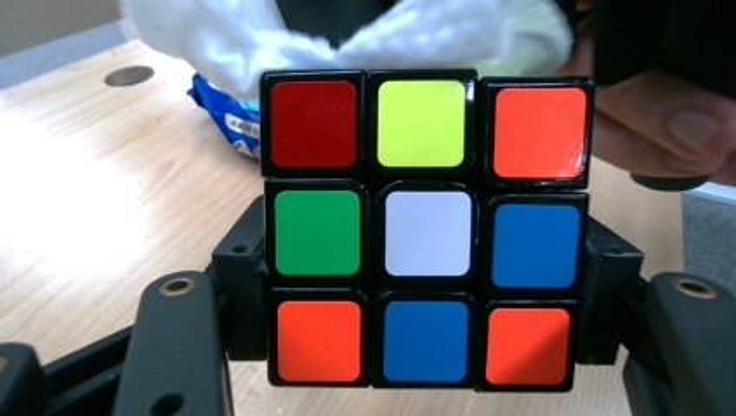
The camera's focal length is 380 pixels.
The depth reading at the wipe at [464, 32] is 8 centimeters.
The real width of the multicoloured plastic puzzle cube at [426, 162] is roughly 6 centimeters.
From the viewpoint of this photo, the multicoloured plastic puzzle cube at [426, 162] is 7 centimeters away.
